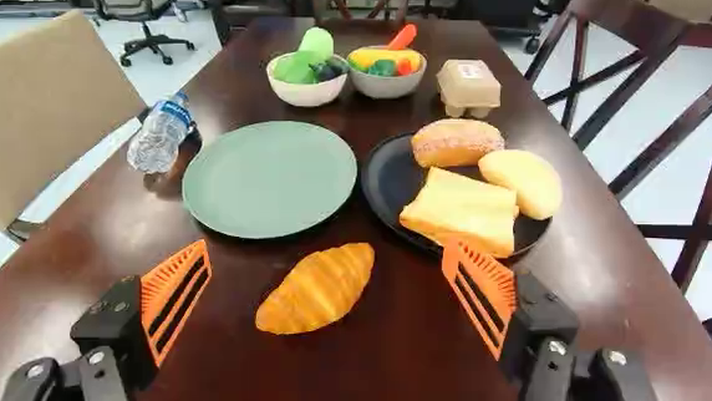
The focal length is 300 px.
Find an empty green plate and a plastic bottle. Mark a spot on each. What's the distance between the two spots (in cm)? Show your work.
Empty green plate: pixel (270, 181), depth ≈ 44.8 cm
Plastic bottle: pixel (159, 133), depth ≈ 45.4 cm
Offset in the image plane ≈ 18.5 cm
Depth offset = 45.4 - 44.8 = 0.6 cm
Total distance = sqrt(offset in the image plane^2 + depth offset^2) = sqrt(18.5^2 + 0.6^2) = 18.5 cm
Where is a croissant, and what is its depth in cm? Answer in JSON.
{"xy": [316, 288], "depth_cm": 28.3}
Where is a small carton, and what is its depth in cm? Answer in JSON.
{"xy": [468, 89], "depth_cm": 53.4}
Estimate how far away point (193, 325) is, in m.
0.300
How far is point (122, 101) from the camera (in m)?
0.808
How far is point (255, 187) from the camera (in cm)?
43.8
